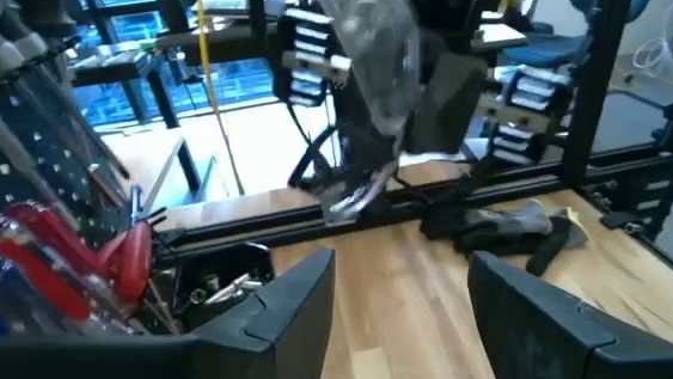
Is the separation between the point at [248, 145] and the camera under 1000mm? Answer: no
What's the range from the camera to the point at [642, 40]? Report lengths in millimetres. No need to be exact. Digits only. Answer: 3062
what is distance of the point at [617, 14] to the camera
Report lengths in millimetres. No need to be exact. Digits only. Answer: 515
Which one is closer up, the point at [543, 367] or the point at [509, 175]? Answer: point at [543, 367]
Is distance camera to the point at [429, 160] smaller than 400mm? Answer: no
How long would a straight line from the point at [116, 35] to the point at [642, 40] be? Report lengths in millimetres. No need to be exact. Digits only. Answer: 4153
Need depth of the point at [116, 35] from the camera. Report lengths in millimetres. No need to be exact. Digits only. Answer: 2965
